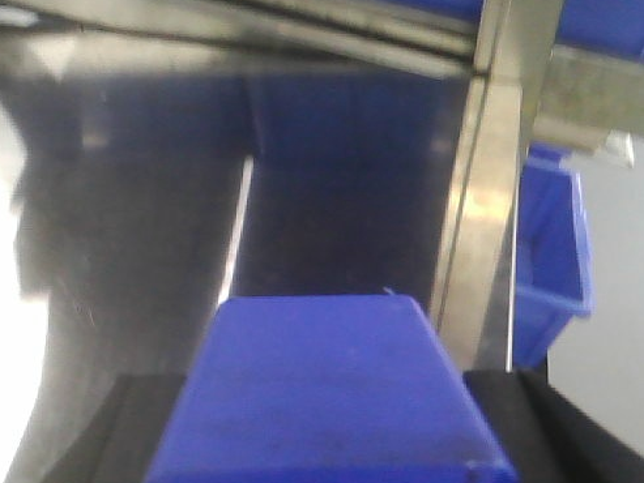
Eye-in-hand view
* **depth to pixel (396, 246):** 16.4 in
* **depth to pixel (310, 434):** 3.1 in
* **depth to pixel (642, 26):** 23.0 in
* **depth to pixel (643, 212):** 61.4 in
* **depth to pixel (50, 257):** 15.9 in
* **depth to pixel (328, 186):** 18.2 in
